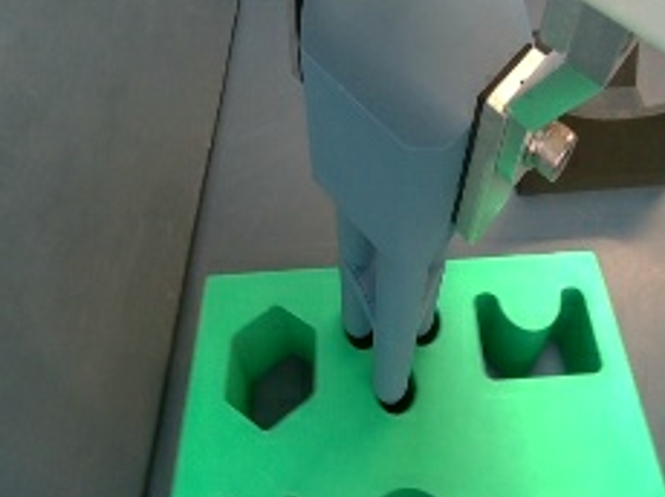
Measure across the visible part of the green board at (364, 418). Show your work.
Real size ≈ 23.1 cm
Opposite edges: (186, 418), (643, 418)
Size in the image = 643 - 186 = 457 px
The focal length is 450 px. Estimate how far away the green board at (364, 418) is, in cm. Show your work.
Distance = focal length · real size / size in the image = 450 · 23.1 / 457 = 22.7 cm
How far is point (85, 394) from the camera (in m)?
0.253
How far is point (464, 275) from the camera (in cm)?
26.4
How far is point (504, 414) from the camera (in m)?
0.227
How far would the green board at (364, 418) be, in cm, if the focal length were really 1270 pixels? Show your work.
Distance = focal length · real size / size in the image = 1270 · 23.1 / 457 = 64.2 cm
